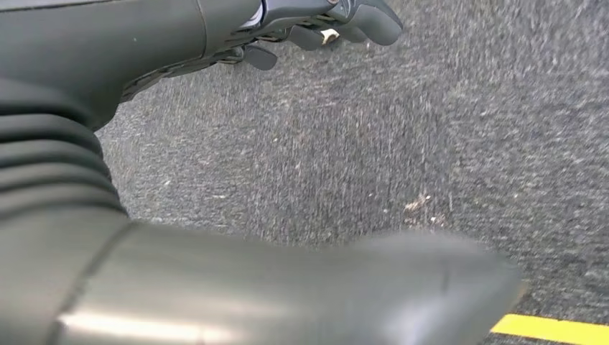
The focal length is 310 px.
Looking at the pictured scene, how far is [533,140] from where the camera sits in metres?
0.339

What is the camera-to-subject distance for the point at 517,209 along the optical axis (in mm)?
332

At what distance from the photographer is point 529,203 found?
328 mm
